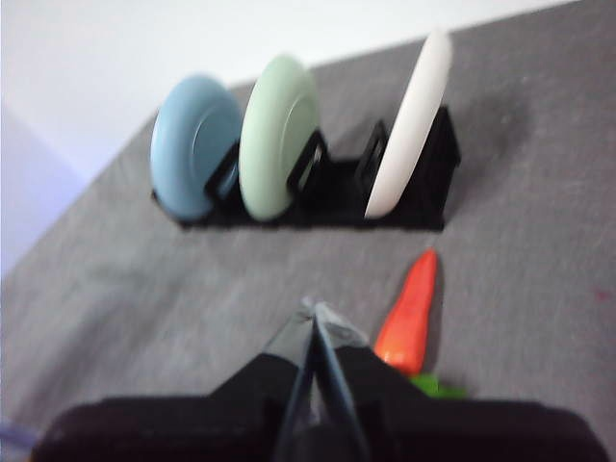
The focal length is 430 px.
How far forward until the jaws are level with the carrot at x=409, y=313?
A) 0.555 meters
B) 0.343 meters
C) 0.898 meters
D) 0.212 meters
D) 0.212 meters
Which horizontal and vertical shift centers the end effector on the green plate at x=280, y=134?
A) 0.036 meters to the left and 0.000 meters up
B) 0.036 meters to the right and 0.000 meters up
A) 0.036 meters to the left and 0.000 meters up
You're trying to reach the carrot at x=409, y=313. Move left or right?
A) left
B) right
B) right
If we only count the gripper's forward direction, how far is the green plate at x=280, y=134 from the fingertips?
A) 0.352 meters
B) 0.752 meters
A) 0.352 meters
